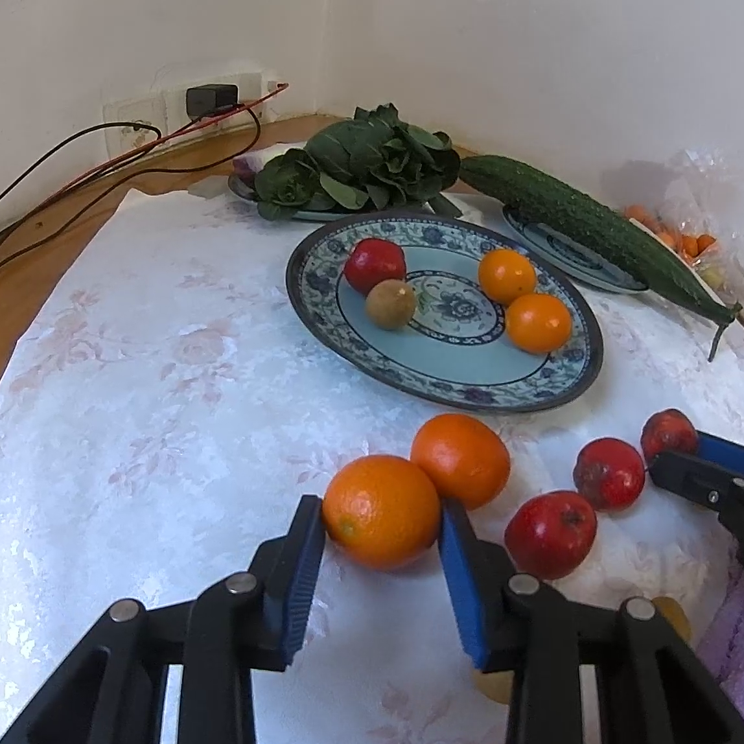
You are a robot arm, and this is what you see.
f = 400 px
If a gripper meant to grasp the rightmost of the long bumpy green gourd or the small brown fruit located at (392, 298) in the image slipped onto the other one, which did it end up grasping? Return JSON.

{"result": "the small brown fruit"}

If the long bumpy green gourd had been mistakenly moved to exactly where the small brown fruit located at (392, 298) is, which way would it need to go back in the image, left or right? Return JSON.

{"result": "right"}

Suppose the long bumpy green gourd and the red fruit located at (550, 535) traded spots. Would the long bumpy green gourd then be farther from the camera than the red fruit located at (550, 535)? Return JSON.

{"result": "no"}

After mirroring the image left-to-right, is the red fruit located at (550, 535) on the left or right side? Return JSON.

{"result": "left"}

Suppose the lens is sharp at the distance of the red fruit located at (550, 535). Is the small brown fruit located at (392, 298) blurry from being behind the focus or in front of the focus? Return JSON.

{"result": "behind the focus"}

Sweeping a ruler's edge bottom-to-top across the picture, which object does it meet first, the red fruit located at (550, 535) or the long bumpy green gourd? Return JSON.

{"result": "the red fruit"}

